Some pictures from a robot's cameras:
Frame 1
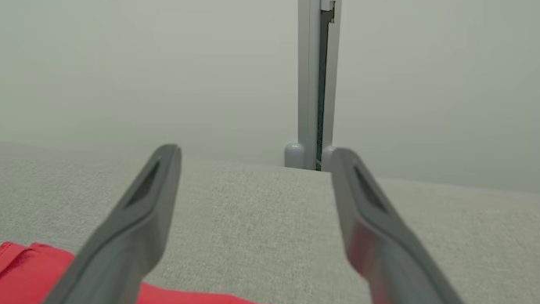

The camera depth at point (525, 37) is 549 millimeters.
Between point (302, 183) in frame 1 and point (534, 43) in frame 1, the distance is 420 millimeters.
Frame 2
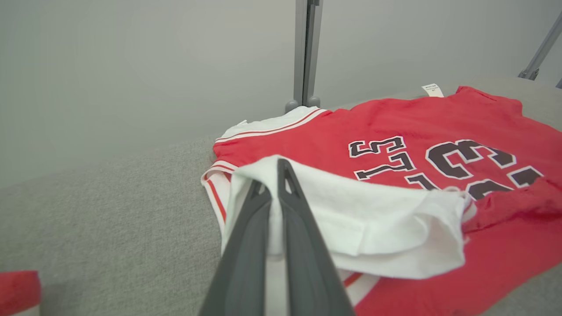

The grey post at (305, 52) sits 555 millimeters from the camera.
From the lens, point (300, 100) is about 609 millimeters away.
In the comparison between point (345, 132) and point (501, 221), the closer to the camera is point (501, 221).
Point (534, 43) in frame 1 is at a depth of 550 millimeters.
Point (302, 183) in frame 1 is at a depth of 421 millimeters.
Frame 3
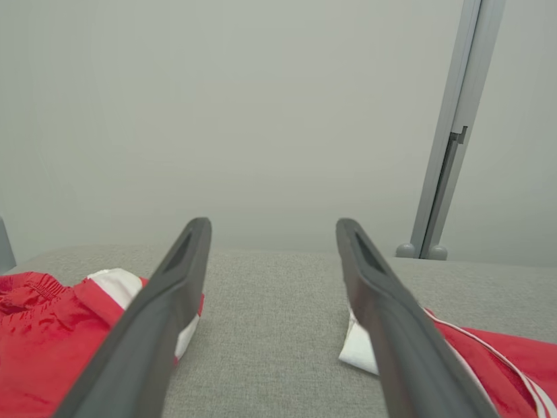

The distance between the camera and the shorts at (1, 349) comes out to 227 millimeters.
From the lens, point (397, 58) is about 590 millimeters away.
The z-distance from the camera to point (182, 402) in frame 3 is 230 millimeters.
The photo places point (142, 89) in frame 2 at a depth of 469 millimeters.
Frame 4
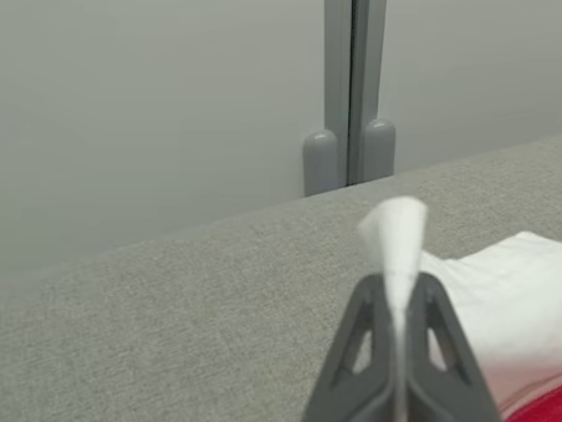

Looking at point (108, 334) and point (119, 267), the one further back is point (119, 267).
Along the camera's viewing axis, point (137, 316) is 304 millimeters out.
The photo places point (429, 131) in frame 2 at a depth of 250 millimeters.
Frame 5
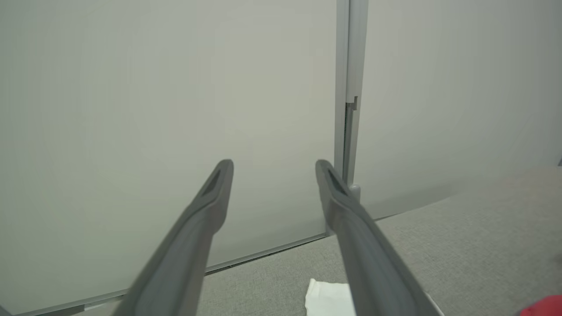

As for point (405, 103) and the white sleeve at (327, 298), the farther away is point (405, 103).
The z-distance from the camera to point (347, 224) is 74 millimeters.
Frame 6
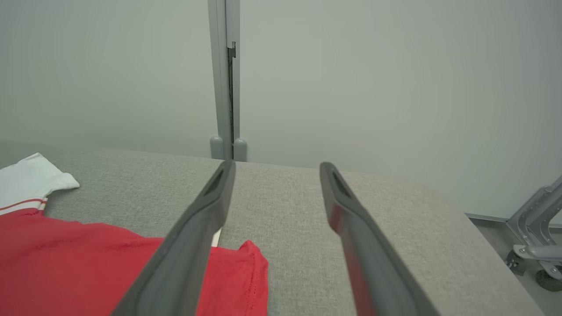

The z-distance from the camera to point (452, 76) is 497 millimeters.
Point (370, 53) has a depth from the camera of 484 millimeters.
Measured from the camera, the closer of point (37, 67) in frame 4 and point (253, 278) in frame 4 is point (253, 278) in frame 4.
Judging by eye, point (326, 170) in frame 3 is 682 millimeters from the camera.
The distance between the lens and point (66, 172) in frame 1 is 444 millimeters.
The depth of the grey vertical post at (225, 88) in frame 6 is 558 millimeters.
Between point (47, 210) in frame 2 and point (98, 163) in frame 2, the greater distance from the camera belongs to point (98, 163) in frame 2.
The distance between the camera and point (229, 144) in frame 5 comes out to 490 millimeters.
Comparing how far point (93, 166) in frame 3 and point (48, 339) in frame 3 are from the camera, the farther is point (93, 166) in frame 3.
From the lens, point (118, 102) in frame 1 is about 784 millimeters away.
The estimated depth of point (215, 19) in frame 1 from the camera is 649 millimeters.
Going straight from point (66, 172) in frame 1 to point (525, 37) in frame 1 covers 650 millimeters.
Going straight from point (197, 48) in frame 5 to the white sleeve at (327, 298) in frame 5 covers 452 millimeters.
